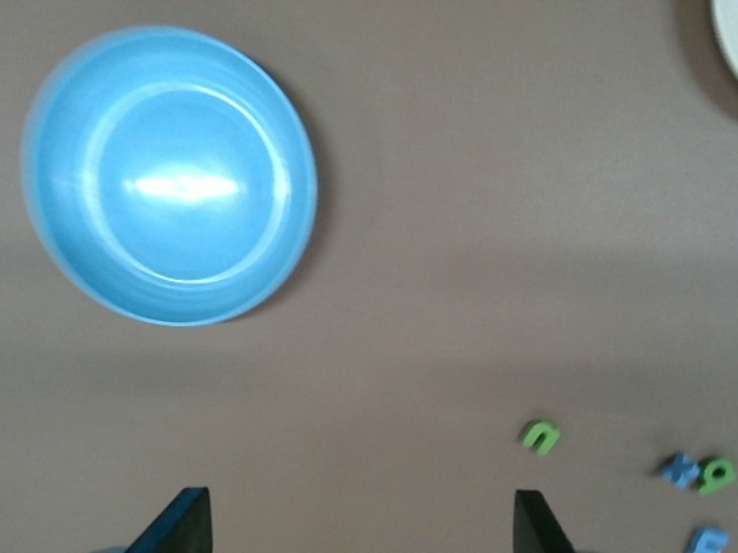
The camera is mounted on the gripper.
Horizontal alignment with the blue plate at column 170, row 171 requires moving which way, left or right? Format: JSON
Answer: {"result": "left"}
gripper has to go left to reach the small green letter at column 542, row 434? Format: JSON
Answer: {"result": false}
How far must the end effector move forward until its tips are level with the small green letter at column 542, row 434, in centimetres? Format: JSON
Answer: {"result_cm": 25.0}
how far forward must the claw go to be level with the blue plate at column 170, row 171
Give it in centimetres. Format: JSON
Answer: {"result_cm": 22.0}
